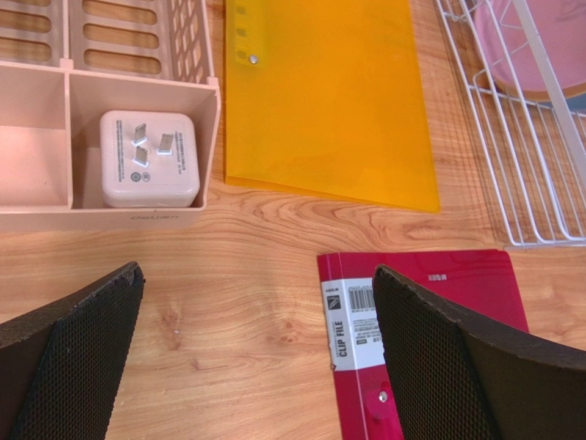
Input: For my lab report, what is the width of the white adapter at 151,179? Roughly is fine.
Output: around 6 cm
Input: Which has more distance from the camera: the white adapter at 151,179 or the rack at 552,148?
Output: the rack
